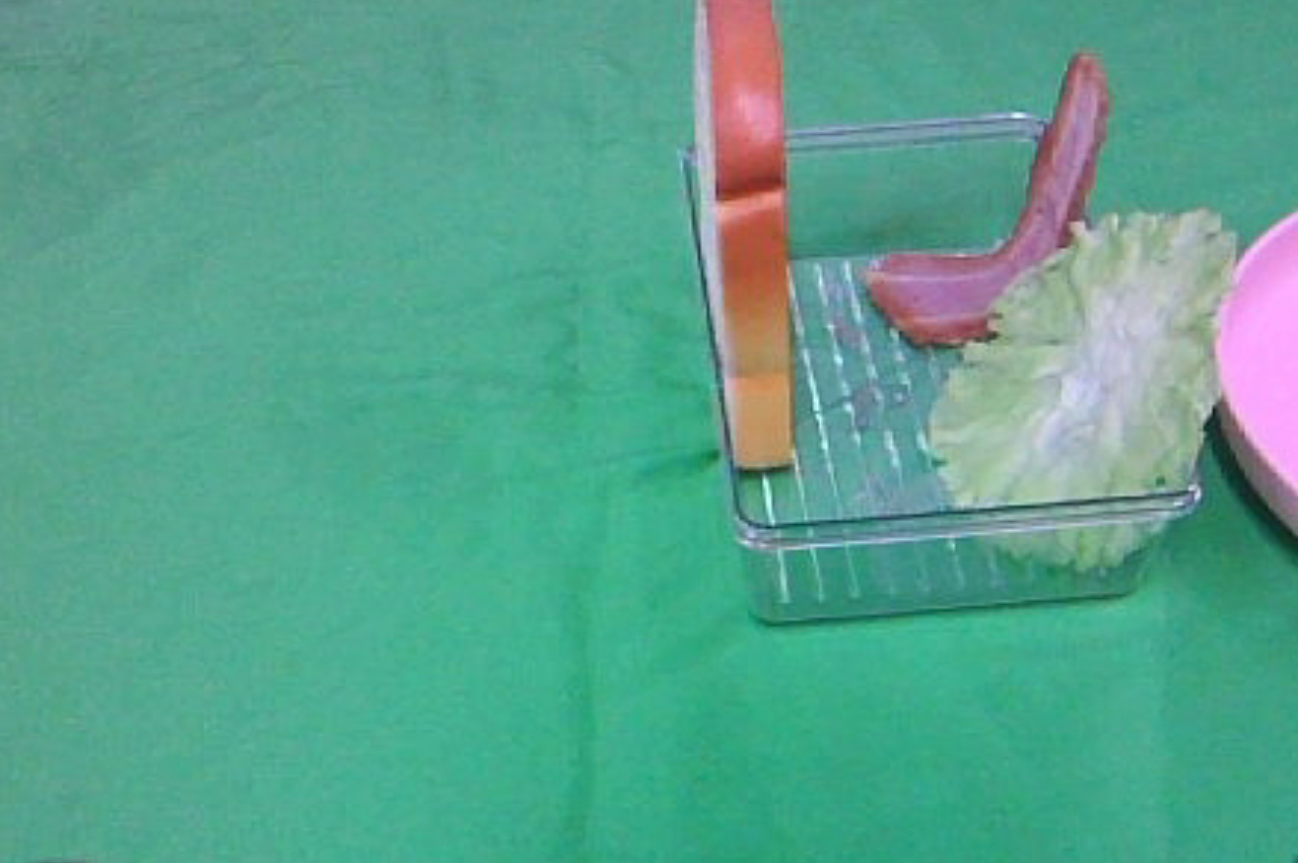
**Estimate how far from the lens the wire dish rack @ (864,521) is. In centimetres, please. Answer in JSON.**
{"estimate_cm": 41}

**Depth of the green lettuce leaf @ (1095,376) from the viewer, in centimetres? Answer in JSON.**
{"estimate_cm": 46}

